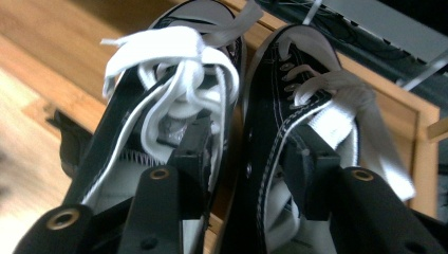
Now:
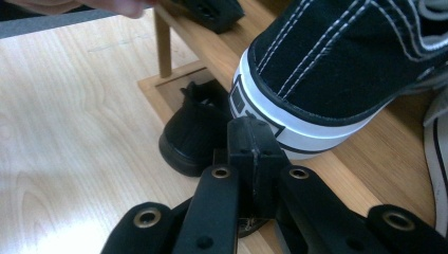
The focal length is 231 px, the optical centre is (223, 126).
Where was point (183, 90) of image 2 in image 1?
[49, 119]
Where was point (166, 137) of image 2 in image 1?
[63, 160]
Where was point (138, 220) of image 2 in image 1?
on the gripper
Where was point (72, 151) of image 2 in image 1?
out of view
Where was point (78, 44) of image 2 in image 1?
out of view
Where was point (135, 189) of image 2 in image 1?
hidden
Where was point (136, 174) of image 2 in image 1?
[50, 201]
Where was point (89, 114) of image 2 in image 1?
out of view
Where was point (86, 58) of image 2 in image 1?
out of view
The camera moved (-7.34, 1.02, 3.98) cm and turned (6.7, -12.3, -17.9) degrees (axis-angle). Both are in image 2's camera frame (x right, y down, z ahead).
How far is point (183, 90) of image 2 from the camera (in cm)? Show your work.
Same point in image 1: (49, 119)
Lens distortion: small
With the camera's turn undone = (49, 119) rotated by (-6.7, 12.3, 17.9) degrees = (122, 106)
Parallax in x = 122 - 183 = -61 px
Pixels from centre = 122 - 223 = -101 px
Depth = (focal length * move right - pixels from centre * move ahead) / parallax = (231 * (-7.34) - (-101) * 3.98) / (-61) = (-1695.54 - (-401.98)) / (-61) = -1293.56 / (-61) = 21.2 cm
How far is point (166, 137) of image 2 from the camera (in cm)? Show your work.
Same point in image 1: (63, 160)
Lens distortion: small
With the camera's turn undone = (63, 160) rotated by (-6.7, 12.3, 17.9) degrees = (120, 143)
Parallax in x = 120 - 166 = -46 px
Pixels from centre = 120 - 223 = -103 px
Depth = (focal length * move right - pixels from centre * move ahead) / parallax = (231 * (-7.34) - (-103) * 3.98) / (-46) = (-1695.54 - (-409.94)) / (-46) = -1285.6 / (-46) = 27.9 cm
